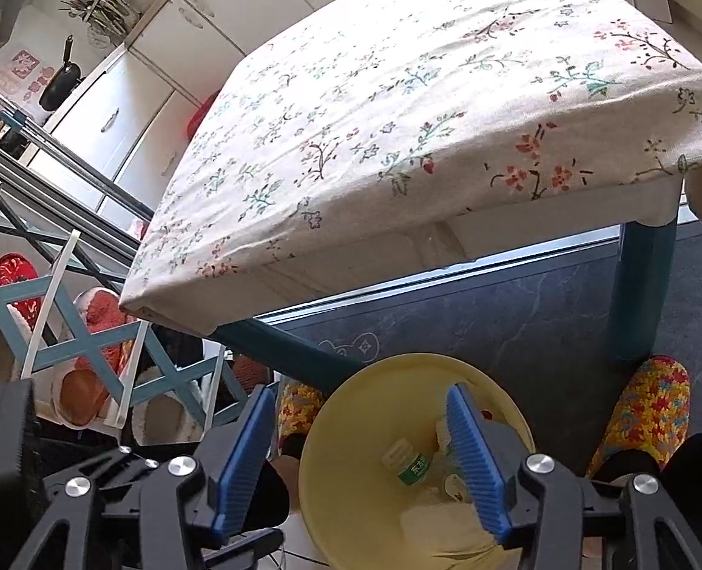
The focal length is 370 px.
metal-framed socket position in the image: Not visible.
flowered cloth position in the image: (422, 108)
